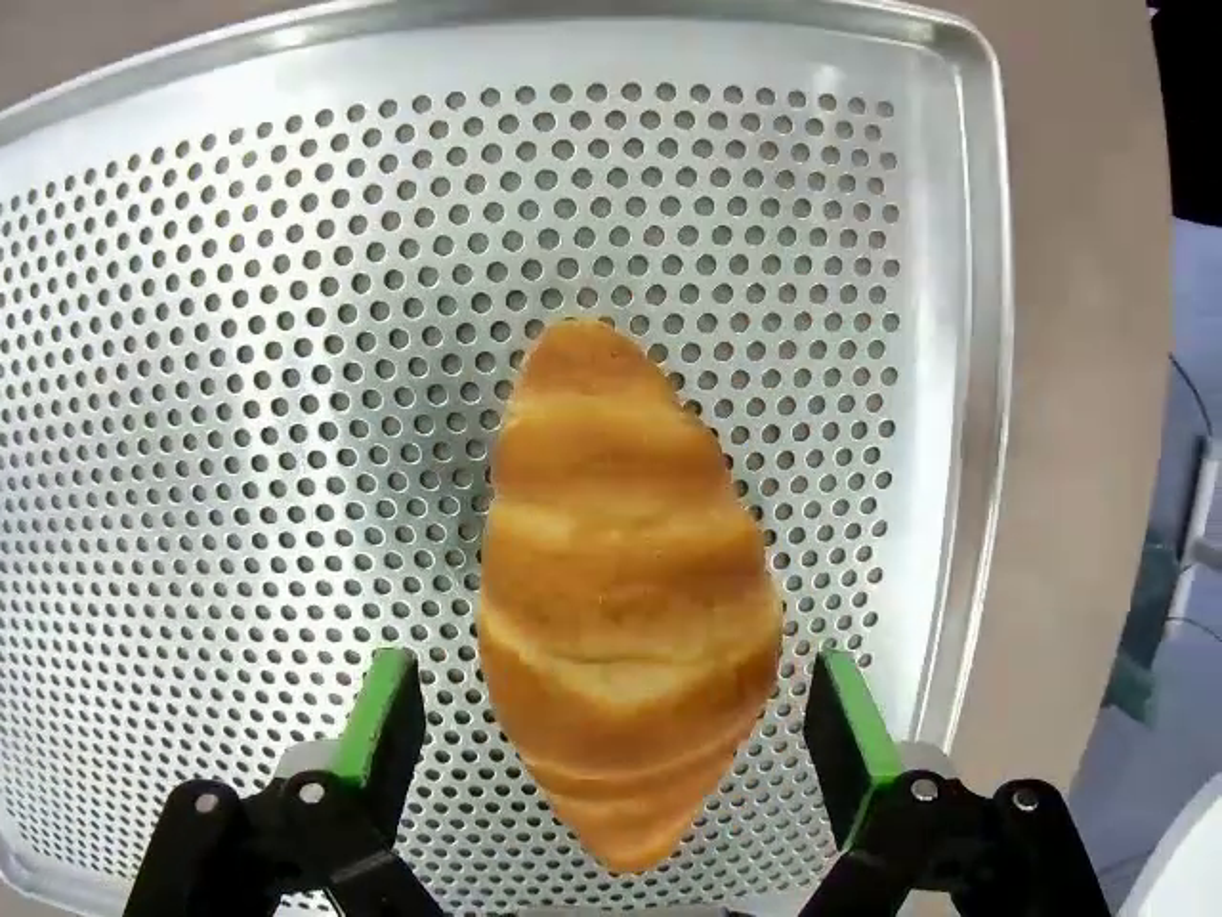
the on-screen vertical direction for getting the perforated metal tray near 294,237 to the bread is down
Since the bread won't move, the perforated metal tray near 294,237 must go to the right in the image to meet it.
